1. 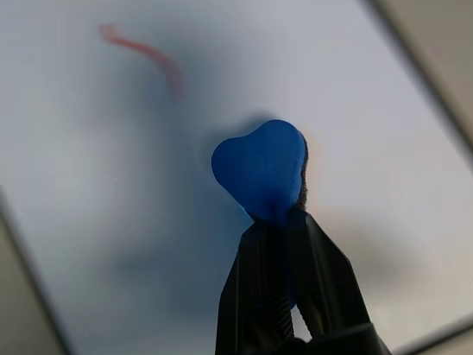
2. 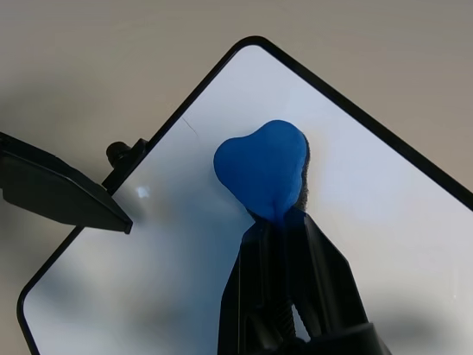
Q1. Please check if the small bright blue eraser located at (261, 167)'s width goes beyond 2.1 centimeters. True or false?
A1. True.

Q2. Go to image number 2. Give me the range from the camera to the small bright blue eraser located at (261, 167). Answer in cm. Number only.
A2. 14.0

